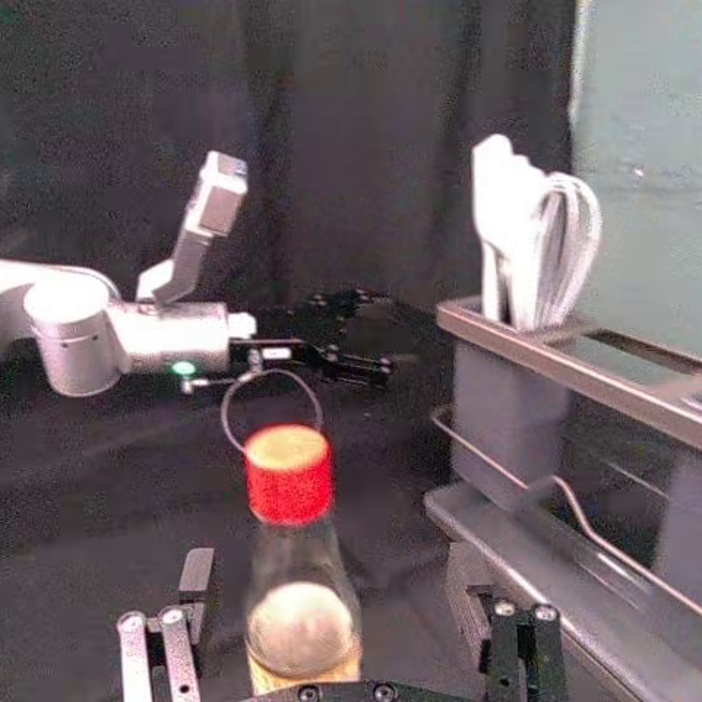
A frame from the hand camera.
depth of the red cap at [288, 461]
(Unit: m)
0.191 meters
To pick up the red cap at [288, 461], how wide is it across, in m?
0.028 meters
